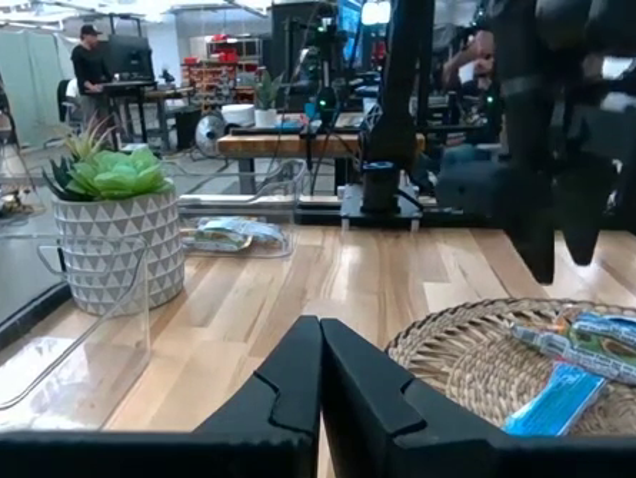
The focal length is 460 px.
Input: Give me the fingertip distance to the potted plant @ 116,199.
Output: 0.411 m
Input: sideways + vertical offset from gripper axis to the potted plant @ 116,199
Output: left by 0.181 m; down by 0.046 m
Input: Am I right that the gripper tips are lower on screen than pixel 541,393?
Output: no
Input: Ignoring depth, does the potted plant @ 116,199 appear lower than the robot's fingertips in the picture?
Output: no
